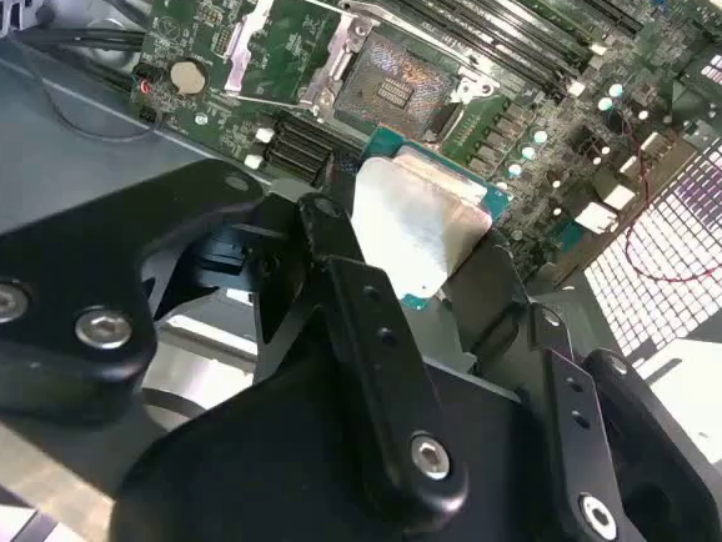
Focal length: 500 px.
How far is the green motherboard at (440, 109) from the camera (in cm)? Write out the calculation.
Real size ≈ 34.2 cm
Edge pixels: (140, 109), (711, 109)
Size in pixels = 711 − 140 = 571 px
Depth = focal length × real size / size in pixels = 500 × 34.2 / 571 = 29.9 cm
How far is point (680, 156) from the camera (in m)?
0.290
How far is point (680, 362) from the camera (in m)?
0.237
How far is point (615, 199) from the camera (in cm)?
30.8
